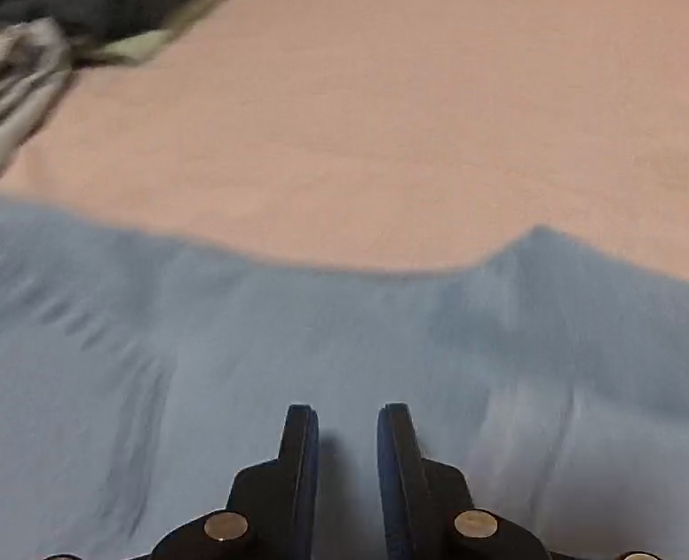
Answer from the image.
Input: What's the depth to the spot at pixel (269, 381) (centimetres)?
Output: About 14.5 centimeters.
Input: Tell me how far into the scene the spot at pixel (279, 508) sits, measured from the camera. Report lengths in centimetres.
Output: About 8.3 centimeters.
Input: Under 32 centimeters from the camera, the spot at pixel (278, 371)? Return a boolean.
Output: True
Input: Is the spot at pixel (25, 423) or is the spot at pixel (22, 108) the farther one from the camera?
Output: The spot at pixel (22, 108).
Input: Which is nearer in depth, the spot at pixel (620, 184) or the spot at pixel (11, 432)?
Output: The spot at pixel (11, 432).
